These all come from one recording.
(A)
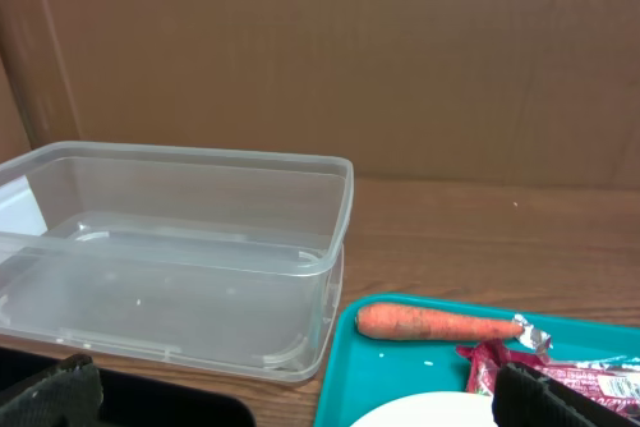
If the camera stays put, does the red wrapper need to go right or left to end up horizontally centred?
left
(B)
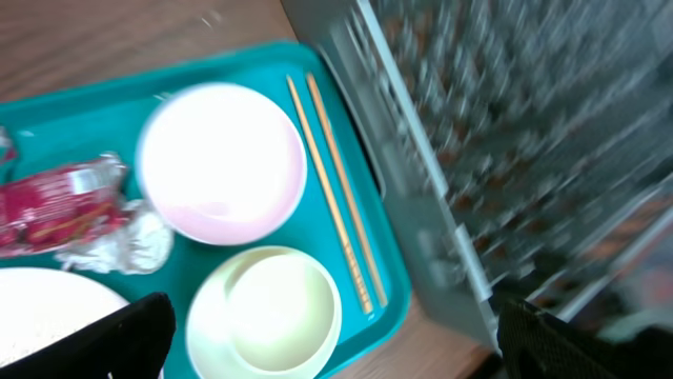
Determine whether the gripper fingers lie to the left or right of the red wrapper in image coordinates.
right
